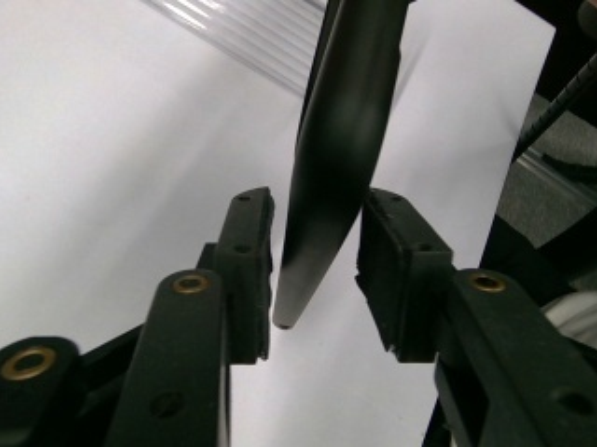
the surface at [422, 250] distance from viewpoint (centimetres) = 8
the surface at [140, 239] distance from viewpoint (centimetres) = 23
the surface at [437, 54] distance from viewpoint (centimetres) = 35
